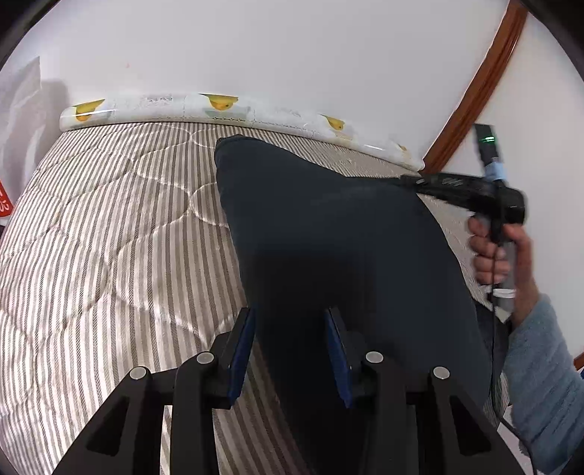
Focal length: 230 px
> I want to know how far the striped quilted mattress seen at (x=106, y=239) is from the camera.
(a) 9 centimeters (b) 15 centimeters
b
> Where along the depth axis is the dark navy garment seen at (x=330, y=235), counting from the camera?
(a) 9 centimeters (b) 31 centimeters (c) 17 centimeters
c
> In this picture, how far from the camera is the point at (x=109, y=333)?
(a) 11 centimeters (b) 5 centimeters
a
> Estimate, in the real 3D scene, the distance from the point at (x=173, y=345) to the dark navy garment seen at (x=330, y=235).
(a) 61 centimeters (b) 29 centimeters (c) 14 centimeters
c
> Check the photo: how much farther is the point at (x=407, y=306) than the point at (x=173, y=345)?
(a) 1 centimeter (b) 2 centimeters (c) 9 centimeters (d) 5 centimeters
b
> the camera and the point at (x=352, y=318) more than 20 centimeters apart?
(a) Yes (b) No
b
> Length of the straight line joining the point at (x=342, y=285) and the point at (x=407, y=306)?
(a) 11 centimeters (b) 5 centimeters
b
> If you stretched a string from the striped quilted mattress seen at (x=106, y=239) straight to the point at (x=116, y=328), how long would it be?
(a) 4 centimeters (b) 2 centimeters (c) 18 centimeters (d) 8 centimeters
d
